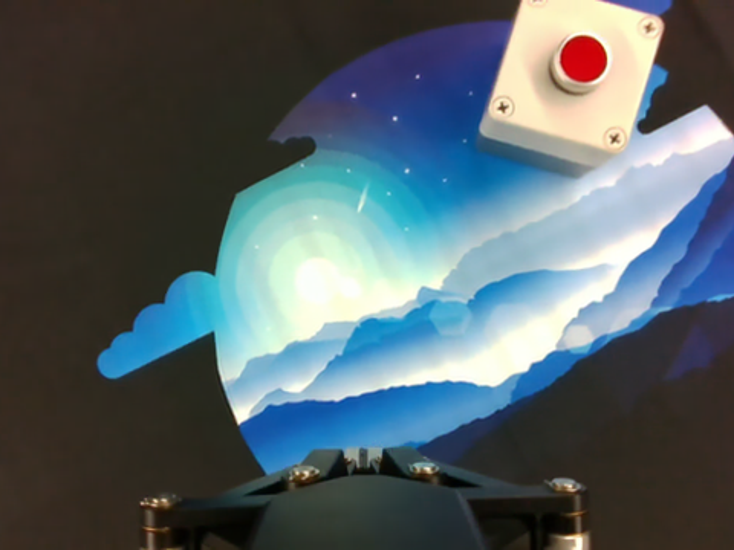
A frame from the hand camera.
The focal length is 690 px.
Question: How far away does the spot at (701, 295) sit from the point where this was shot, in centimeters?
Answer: About 43.4 cm

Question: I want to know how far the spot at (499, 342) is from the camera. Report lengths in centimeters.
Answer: About 44.0 cm

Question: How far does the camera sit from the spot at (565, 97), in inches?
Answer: About 14.1 in

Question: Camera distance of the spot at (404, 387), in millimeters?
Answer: About 442 mm

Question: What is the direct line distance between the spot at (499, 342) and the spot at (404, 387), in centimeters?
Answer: About 6.7 cm

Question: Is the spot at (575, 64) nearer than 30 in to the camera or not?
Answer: Yep

